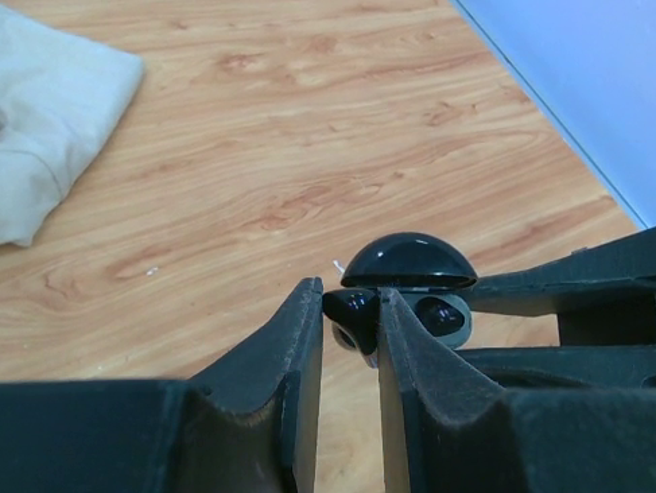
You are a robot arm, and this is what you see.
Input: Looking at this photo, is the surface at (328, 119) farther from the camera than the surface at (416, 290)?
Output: yes
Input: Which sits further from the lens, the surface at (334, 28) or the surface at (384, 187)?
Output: surface at (334, 28)
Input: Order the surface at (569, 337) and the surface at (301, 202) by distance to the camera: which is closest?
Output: surface at (569, 337)
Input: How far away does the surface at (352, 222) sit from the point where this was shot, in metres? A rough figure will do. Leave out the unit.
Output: 0.49
